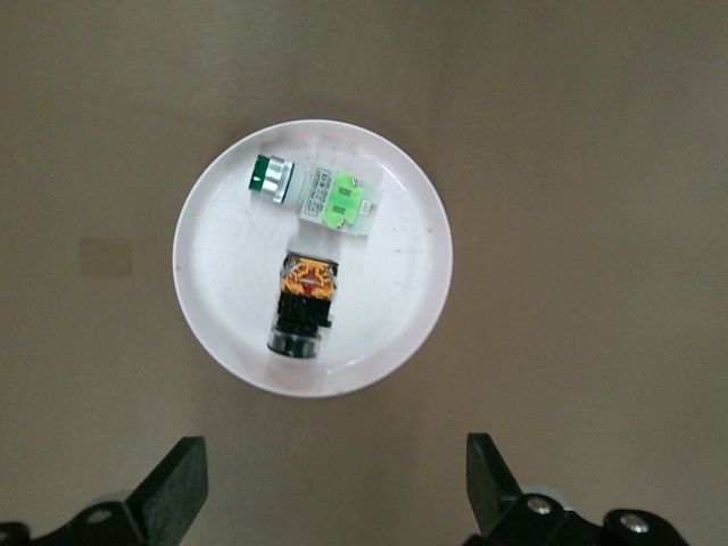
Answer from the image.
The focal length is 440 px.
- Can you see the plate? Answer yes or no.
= Yes.
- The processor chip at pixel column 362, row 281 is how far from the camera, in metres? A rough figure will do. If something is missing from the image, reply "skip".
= skip
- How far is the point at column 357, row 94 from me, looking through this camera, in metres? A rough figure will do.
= 0.30
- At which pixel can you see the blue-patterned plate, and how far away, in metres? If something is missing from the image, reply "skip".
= skip
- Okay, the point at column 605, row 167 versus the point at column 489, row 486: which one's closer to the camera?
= point at column 489, row 486
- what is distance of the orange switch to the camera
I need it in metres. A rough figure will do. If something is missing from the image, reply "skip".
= 0.29
